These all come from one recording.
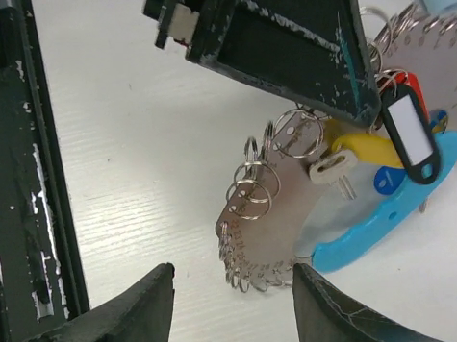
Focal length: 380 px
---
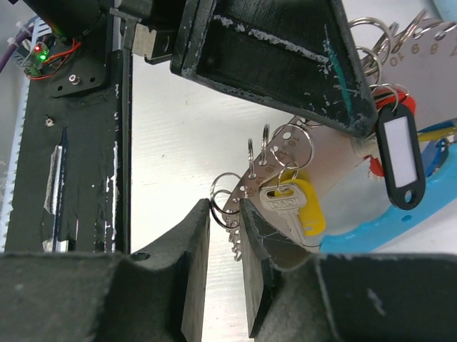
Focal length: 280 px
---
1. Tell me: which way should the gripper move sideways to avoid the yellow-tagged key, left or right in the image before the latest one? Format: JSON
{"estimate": "left"}
